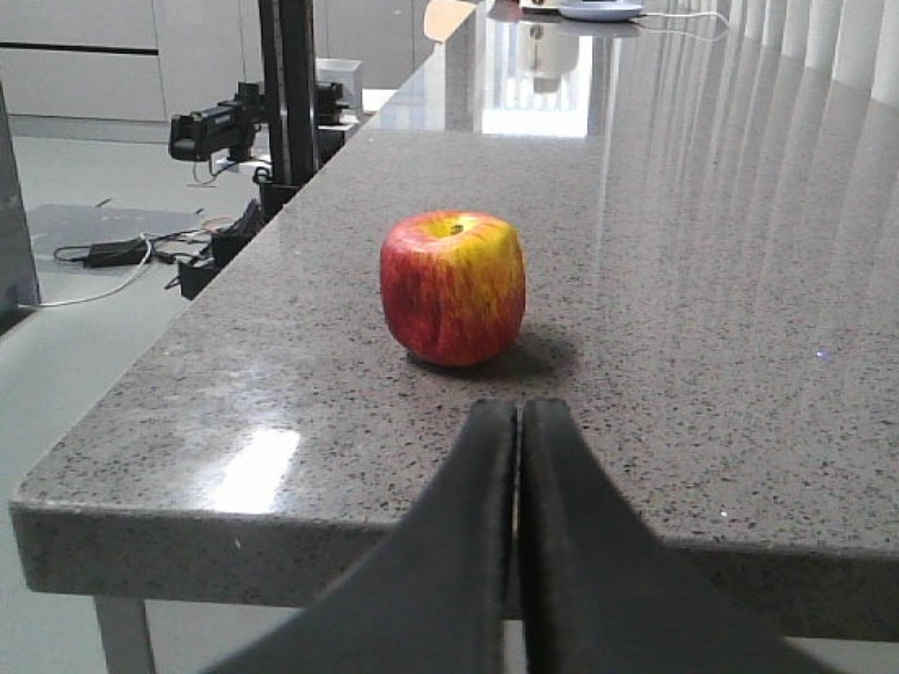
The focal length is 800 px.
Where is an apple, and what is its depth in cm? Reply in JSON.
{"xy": [451, 265], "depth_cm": 35.2}
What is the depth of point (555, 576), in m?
0.076
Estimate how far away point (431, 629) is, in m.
0.066
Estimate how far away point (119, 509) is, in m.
0.284
